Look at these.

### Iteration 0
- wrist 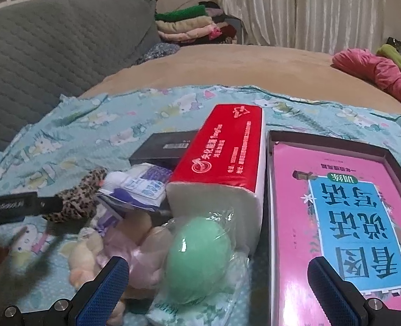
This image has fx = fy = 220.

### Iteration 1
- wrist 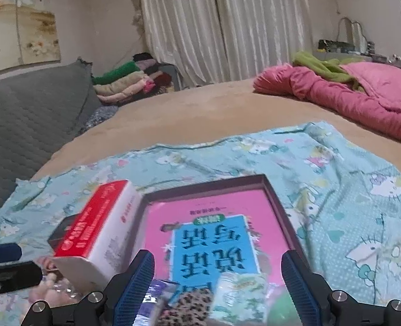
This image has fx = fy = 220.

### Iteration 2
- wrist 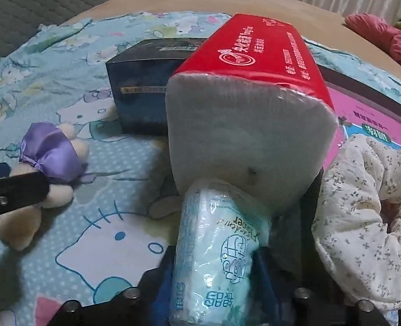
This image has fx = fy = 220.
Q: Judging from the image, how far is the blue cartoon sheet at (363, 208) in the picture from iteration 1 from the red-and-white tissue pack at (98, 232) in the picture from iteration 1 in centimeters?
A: 38.8
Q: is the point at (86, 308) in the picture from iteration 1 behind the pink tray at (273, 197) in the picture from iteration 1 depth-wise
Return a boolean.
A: false
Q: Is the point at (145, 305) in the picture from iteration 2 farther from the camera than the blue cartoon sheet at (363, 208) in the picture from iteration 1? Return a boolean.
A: false
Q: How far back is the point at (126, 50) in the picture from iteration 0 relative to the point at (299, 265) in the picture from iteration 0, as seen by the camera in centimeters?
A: 99.0
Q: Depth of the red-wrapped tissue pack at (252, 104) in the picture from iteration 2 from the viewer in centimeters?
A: 8.0
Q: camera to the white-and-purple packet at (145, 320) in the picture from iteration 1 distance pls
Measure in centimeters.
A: 16.4
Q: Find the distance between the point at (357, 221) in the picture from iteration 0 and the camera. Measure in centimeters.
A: 19.3
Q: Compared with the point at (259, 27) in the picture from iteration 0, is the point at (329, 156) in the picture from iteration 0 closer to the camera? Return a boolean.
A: true
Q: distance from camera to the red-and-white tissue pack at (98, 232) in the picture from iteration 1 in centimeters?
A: 23.6
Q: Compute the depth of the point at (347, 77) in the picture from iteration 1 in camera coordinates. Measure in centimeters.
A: 74.1
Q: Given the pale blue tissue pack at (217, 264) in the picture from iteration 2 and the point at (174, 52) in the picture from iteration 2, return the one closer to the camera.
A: pale blue tissue pack at (217, 264) in the picture from iteration 2
